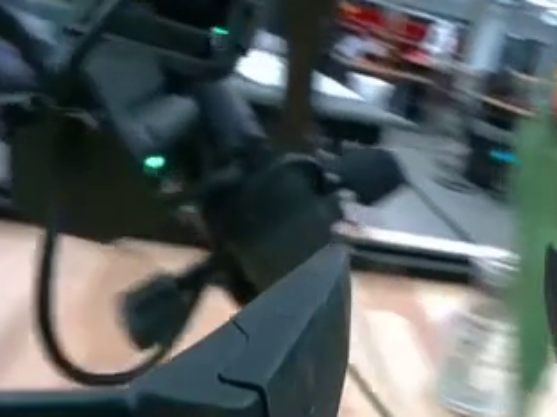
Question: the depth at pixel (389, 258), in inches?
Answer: Somewhere near 31.1 inches.

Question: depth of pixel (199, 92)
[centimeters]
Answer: The camera is 30.1 centimeters from pixel (199, 92).

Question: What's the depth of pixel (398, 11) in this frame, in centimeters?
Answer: Approximately 519.4 centimeters.

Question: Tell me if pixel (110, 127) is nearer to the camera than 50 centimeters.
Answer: Yes.

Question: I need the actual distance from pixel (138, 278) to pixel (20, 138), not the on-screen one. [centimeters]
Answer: Somewhere around 41.3 centimeters.

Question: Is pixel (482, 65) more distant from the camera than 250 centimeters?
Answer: Yes.

